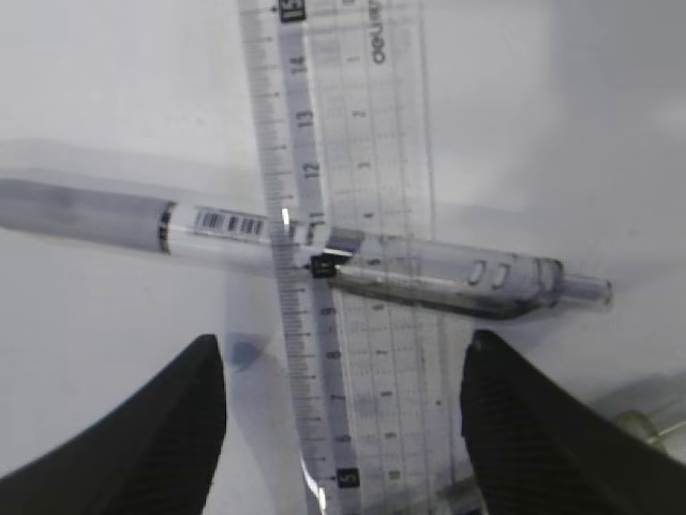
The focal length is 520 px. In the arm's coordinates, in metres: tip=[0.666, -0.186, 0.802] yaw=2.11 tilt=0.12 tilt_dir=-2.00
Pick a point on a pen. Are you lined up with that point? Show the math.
Pen: at (482, 283)
Spot straight below the gripper: (340, 343)
Error right in the picture ~ 0.031 m
Error up in the picture ~ 0.018 m
Picture right, in the arm's axes = (cos(yaw), sin(yaw)) = (cos(2.11), sin(2.11)) = (-0.513, 0.858)
Picture up, in the arm's axes = (-sin(yaw), cos(yaw)) = (-0.858, -0.513)
Move = error right * picture right + error up * picture up = 0.031 * (-0.513, 0.858) + 0.018 * (-0.858, -0.513) = (-0.031, 0.017) m
Goal = tip + move = (0.666, -0.186) + (-0.031, 0.017) = (0.635, -0.169) m
Length of the move = sqrt((-0.031)**2 + 0.017**2) = 0.035 m
Lined up (within 0.02 m)? 0.035 >= 0.02, so no
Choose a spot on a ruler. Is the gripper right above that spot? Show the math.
Ruler: at (337, 74)
Spot straight below the gripper: (340, 343)
Error right in the picture ~ -0.001 m
Error up in the picture ~ 0.059 m
Picture right, in the arm's axes = (cos(yaw), sin(yaw)) = (cos(2.11), sin(2.11)) = (-0.513, 0.858)
Picture up, in the arm's axes = (-sin(yaw), cos(yaw)) = (-0.858, -0.513)
Move = error right * picture right + error up * picture up = -0.001 * (-0.513, 0.858) + 0.059 * (-0.858, -0.513) = (-0.050, -0.031) m
Goal = tip + move = (0.666, -0.186) + (-0.050, -0.031) = (0.616, -0.217) m
Length of the move = sqrt((-0.050)**2 + (-0.031)**2) = 0.059 m
Lined up (within 0.02 m)? 0.059 >= 0.02, so no
